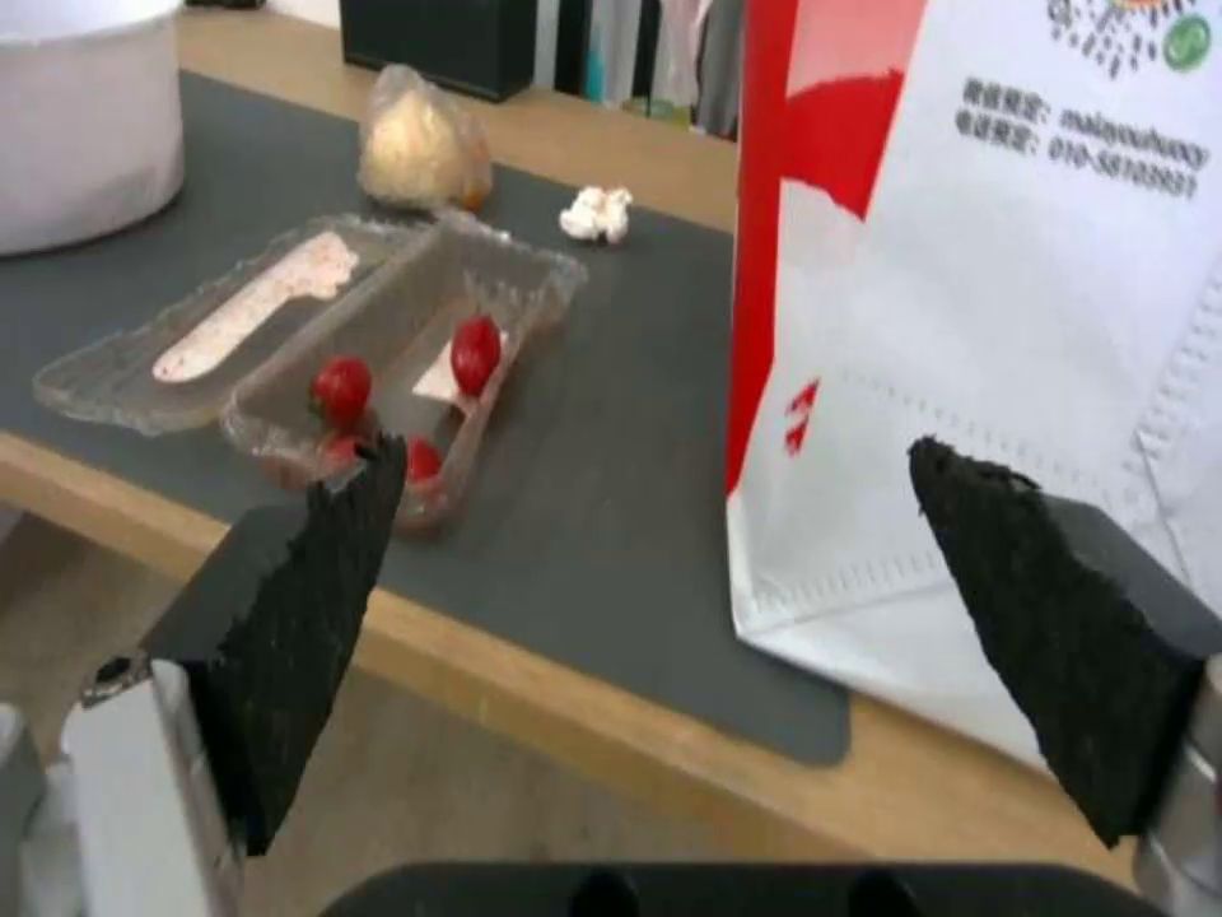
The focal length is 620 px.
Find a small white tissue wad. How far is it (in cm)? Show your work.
Location: (596, 212)
Endpoints: (561, 211), (629, 216)
Size in the image = sqrt((629 - 561)**2 + (216 - 211)**2) = 68 px
True size ~ 5.4 cm
Distance from the camera = focal length * true size / size in the image = 620 * 5.4 / 68 = 49.2 cm
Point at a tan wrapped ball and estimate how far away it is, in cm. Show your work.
Location: (420, 148)
Endpoints: (360, 134), (487, 141)
Size in the image = sqrt((487 - 360)**2 + (141 - 134)**2) = 127 px
True size ~ 9.4 cm
Distance from the camera = focal length * true size / size in the image = 620 * 9.4 / 127 = 45.9 cm
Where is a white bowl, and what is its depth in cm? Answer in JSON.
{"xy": [83, 116], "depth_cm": 34.1}
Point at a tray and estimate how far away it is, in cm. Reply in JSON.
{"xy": [382, 345], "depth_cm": 33.5}
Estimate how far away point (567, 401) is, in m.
0.346
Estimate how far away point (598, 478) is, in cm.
31.0
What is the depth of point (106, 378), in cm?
29.6
